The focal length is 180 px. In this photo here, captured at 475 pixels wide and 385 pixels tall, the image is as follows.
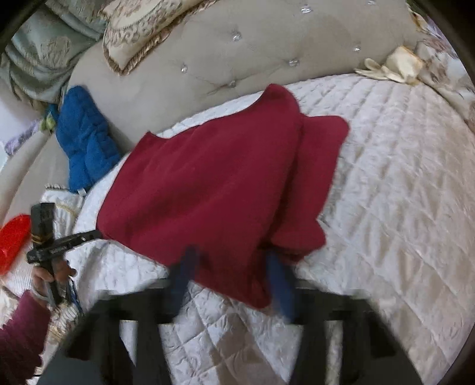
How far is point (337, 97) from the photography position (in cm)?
20.8

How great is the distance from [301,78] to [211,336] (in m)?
0.46

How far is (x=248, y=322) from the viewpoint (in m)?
0.12

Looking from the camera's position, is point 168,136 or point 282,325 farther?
point 168,136

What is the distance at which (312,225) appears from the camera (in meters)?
0.12

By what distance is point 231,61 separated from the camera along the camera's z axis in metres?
0.31

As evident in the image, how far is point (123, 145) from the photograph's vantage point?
2.197ft

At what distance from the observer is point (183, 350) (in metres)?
0.12

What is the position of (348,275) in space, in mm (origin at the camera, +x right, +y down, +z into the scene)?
(84, 52, 101)

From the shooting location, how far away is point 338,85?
22.4 cm

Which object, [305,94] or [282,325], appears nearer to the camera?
[282,325]

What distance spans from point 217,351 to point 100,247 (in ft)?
1.12

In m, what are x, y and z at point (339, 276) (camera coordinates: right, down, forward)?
(0.078, 0.053, 0.104)

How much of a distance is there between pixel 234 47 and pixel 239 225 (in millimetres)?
369

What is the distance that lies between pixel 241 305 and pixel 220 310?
21 mm

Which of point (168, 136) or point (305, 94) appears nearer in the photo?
point (305, 94)

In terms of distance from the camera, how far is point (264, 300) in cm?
11.3
